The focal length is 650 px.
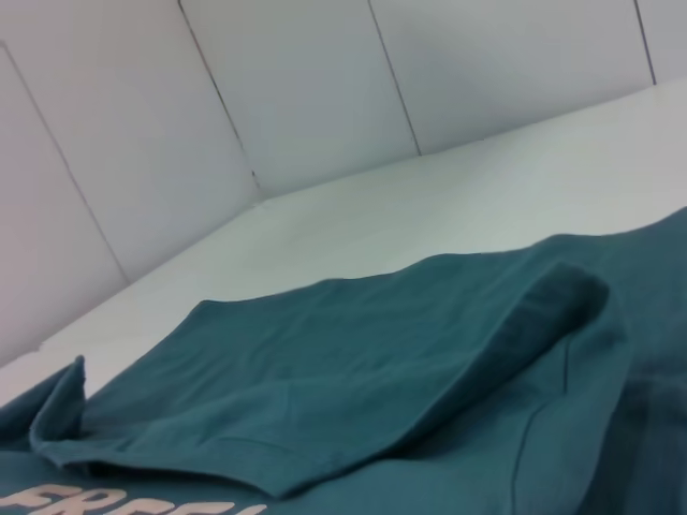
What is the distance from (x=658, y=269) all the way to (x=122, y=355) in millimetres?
542

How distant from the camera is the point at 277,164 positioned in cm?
137.0

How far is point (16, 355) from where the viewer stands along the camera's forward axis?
95.4 centimetres

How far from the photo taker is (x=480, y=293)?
50.6 centimetres

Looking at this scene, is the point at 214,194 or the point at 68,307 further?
the point at 214,194

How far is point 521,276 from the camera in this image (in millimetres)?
506

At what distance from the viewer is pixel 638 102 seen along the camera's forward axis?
0.917 m

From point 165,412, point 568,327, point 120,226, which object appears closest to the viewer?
point 568,327

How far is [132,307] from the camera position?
92.8 centimetres

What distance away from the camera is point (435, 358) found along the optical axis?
433 millimetres

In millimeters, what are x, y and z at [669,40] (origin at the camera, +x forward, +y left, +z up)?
(932, -454, 313)

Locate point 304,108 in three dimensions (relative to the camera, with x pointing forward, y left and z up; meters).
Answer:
(1.278, 0.089, 0.298)

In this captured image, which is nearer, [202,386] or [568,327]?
[568,327]

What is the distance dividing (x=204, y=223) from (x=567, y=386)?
3.409ft

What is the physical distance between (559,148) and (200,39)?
32.08 inches

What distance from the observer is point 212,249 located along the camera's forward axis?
3.659ft

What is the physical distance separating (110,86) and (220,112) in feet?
0.848

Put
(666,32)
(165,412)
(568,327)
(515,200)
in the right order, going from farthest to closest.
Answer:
(666,32) > (515,200) > (165,412) > (568,327)

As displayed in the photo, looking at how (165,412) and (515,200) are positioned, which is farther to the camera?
(515,200)

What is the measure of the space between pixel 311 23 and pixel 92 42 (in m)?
0.386

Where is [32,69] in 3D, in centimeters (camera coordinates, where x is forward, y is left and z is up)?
(104.8, 50.5, 30.6)

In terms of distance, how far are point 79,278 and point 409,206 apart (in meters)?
0.563

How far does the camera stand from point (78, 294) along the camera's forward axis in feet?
3.463
